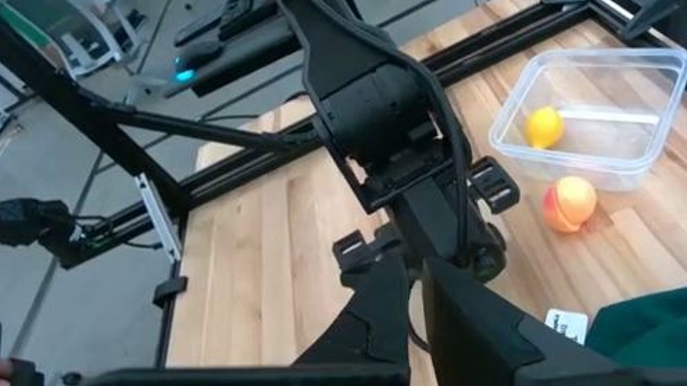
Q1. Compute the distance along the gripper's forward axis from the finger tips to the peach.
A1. about 0.324 m

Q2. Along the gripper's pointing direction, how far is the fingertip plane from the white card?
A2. about 0.251 m

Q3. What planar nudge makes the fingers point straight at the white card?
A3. right by 0.181 m, down by 0.194 m

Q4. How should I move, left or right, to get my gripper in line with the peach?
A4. right

